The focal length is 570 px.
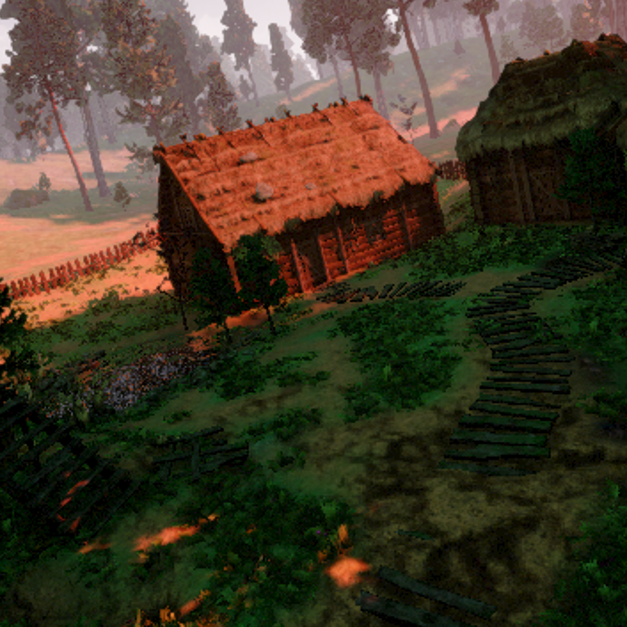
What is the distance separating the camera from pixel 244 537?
8734mm

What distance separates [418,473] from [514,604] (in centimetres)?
286

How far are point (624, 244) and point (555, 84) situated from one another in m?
7.38

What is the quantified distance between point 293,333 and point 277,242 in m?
6.47

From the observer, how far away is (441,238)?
27.1 metres

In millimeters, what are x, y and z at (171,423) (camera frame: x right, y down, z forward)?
(-3541, 2654, 13969)

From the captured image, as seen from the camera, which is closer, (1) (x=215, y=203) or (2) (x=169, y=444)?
(2) (x=169, y=444)

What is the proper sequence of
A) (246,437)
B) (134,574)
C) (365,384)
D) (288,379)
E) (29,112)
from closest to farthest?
(134,574) → (246,437) → (365,384) → (288,379) → (29,112)

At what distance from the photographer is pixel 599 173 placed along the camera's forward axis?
19.5 metres

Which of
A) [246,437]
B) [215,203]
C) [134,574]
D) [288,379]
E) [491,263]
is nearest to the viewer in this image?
[134,574]

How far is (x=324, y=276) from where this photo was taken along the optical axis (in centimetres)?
2675

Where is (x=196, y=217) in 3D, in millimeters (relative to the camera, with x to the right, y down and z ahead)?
(-5569, -4550, 25903)

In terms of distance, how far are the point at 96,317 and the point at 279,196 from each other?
11.9 m

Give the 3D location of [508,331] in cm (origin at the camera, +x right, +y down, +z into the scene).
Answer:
(455, 33, 1446)

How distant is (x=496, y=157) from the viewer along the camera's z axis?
24.6 meters

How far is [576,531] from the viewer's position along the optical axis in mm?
7646

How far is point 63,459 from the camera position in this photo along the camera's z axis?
33.5 feet

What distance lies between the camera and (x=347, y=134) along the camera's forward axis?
29261mm

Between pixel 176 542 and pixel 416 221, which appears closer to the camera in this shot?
pixel 176 542

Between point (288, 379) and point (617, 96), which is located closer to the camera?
point (288, 379)

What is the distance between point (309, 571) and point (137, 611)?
222cm

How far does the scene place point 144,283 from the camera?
33.9m

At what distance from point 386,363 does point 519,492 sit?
5.76 metres
